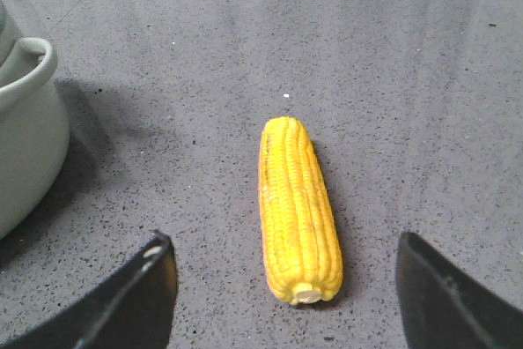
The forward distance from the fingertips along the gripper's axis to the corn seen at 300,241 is 13.0 centimetres.
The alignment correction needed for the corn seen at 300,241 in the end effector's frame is 1.1 centimetres to the right and 7.7 centimetres down.
